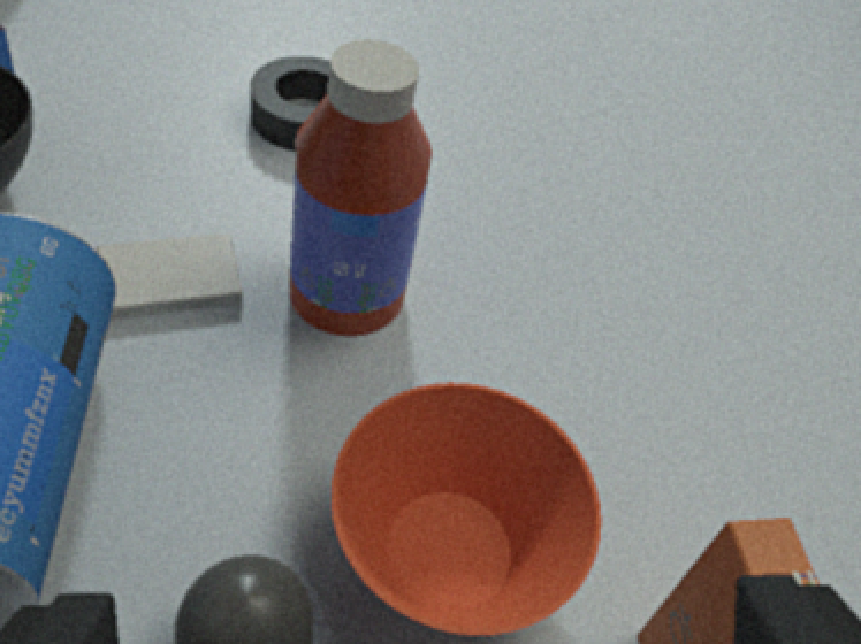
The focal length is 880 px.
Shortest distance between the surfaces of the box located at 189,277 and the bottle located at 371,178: 1.9 cm
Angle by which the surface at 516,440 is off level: 62°
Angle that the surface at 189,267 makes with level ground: 0°
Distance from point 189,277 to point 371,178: 10.3 cm
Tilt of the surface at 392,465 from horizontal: 61°
